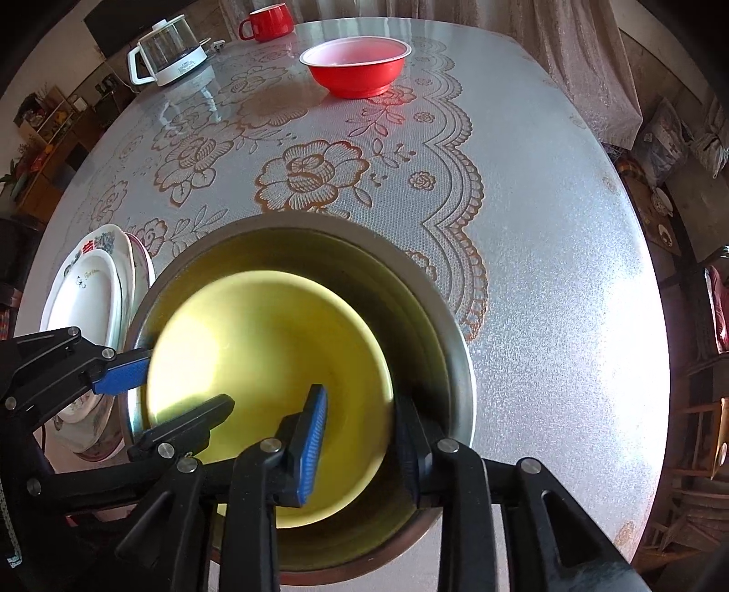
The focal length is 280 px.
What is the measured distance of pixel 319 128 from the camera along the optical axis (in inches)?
8.37

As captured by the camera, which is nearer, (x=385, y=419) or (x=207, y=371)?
(x=385, y=419)

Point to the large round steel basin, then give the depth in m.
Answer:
(455, 359), 0.098 m

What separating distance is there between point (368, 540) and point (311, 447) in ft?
0.178

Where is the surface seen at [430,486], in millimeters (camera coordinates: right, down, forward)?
(20, 49, 69)

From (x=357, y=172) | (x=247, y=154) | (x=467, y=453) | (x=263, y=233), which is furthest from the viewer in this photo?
(x=247, y=154)

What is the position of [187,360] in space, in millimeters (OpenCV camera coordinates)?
(-87, 22, 122)

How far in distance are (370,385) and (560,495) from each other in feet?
0.269

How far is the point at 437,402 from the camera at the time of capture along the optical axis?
0.324 feet

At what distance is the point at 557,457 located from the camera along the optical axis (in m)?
0.123

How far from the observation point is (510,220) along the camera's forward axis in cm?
16.9

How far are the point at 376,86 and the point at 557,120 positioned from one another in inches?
8.64

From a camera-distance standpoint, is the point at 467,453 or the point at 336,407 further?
the point at 336,407

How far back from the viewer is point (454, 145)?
19.3 cm

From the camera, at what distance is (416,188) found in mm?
182

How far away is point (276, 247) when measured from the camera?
0.410 feet

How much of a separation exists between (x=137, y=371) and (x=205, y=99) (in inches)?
15.84

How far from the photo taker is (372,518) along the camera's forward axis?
0.312 ft
